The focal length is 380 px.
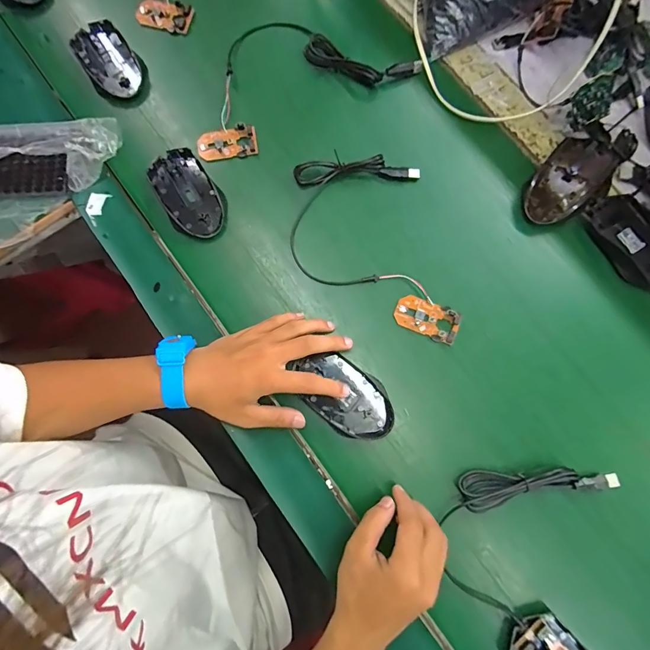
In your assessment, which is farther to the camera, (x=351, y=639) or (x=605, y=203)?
(x=605, y=203)

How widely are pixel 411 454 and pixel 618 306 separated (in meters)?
0.33

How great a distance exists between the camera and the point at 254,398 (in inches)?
14.07

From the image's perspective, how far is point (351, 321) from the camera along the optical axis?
1.355 feet

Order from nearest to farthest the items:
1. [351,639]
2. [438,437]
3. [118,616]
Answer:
[118,616] < [351,639] < [438,437]

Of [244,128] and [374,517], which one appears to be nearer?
[374,517]

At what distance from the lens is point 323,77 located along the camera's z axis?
0.47 m

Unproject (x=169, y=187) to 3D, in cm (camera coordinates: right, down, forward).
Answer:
(-18.2, -16.2, 44.5)

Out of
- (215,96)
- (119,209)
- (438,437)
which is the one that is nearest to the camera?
(438,437)

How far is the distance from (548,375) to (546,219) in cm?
17.1

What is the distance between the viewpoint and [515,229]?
43.6 cm

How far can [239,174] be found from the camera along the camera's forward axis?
447mm

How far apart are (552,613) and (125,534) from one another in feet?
1.29

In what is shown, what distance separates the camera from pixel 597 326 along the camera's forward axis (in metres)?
0.46

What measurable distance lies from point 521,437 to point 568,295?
187 millimetres

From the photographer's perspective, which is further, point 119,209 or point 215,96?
point 215,96

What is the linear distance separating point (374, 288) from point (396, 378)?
0.10 metres

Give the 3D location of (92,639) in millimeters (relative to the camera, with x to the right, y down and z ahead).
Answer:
(-146, 198, 239)

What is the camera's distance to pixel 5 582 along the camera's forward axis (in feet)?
0.69

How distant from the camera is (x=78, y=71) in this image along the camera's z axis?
50.0 cm

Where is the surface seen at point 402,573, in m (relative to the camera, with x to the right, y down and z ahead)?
(0.061, 0.196, 0.298)

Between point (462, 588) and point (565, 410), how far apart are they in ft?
0.69

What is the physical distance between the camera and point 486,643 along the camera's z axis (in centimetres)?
35.9
